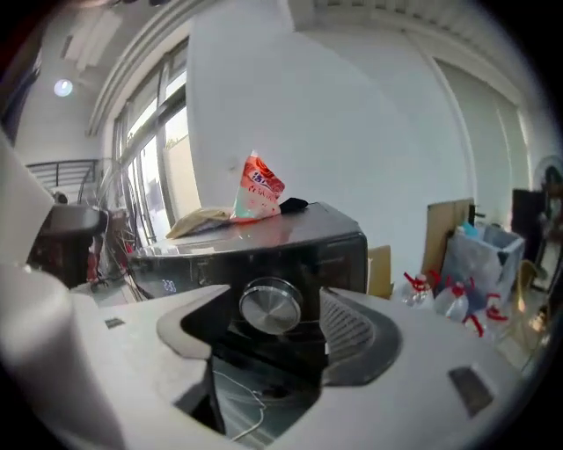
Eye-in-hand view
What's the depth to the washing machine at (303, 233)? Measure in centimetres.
The camera is 15.6 cm from the washing machine at (303, 233).
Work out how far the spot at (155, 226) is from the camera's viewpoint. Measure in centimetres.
Close to 183.3 cm.
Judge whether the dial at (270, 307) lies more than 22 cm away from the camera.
Nope.
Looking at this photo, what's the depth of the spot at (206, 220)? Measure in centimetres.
The camera is 40.7 cm from the spot at (206, 220).
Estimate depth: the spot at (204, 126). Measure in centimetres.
Maybe 88.0 cm.
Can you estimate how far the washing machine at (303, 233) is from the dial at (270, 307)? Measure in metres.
Roughly 0.089 m.
